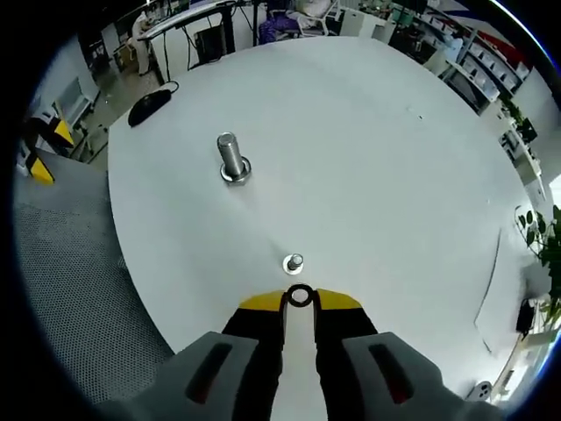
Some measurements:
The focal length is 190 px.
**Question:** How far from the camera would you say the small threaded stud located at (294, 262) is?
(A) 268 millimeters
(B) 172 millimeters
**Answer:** (B)

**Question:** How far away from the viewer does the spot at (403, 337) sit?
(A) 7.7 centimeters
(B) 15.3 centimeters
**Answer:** (B)

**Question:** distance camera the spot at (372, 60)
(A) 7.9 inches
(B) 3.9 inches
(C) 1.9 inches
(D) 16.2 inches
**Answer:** (D)

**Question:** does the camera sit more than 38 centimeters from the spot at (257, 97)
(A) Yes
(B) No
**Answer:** (B)

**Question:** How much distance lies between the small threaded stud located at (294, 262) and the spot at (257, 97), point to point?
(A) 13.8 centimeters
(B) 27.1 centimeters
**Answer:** (B)

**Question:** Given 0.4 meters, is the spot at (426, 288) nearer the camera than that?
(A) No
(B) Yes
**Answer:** (B)

